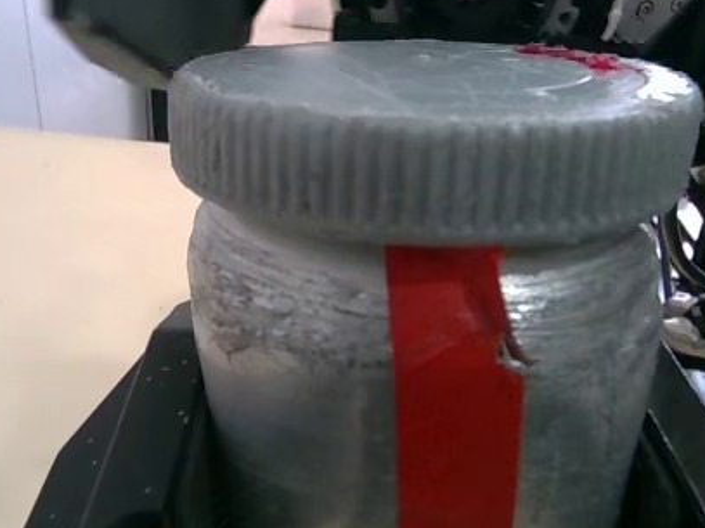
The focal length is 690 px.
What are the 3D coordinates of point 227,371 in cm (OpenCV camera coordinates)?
(-1.1, 1.0, 6.2)

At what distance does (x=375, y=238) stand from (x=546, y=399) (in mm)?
20

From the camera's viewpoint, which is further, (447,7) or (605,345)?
(447,7)

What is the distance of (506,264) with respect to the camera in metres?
0.05

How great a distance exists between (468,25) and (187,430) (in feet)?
0.32

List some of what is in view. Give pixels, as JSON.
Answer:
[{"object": "clear jar", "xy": [420, 454]}]

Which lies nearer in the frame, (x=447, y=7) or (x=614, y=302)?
(x=614, y=302)

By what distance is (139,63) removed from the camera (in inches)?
3.11

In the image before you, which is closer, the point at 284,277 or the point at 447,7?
the point at 284,277

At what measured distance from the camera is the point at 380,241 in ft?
0.17

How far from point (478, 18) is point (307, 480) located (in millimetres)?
98

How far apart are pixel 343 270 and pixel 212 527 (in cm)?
3.2

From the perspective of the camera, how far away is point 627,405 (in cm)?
6.1

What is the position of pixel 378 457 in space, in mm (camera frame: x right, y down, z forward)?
(2, 16, 57)

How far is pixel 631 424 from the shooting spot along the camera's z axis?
62mm

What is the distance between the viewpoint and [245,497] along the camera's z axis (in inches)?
2.65

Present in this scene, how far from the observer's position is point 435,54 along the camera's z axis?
73 millimetres

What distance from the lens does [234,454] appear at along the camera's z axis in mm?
66
